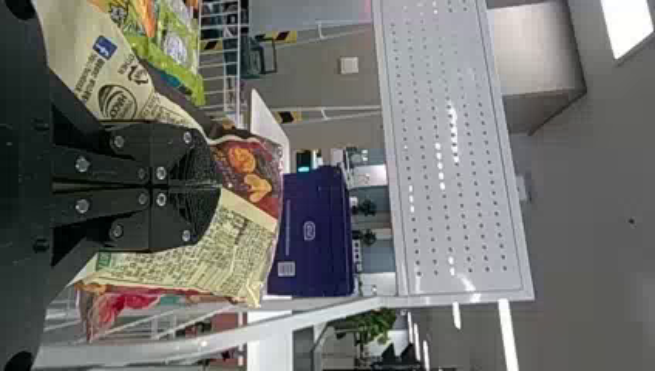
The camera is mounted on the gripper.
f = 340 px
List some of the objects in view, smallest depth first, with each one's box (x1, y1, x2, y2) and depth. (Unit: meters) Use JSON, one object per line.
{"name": "white perforated metal shelf", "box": [374, 0, 533, 305], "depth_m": 0.494}
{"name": "dark blue box", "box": [267, 167, 354, 297], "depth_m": 1.321}
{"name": "green plant", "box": [331, 308, 397, 345], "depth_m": 7.296}
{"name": "green plant", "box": [361, 230, 377, 246], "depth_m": 13.444}

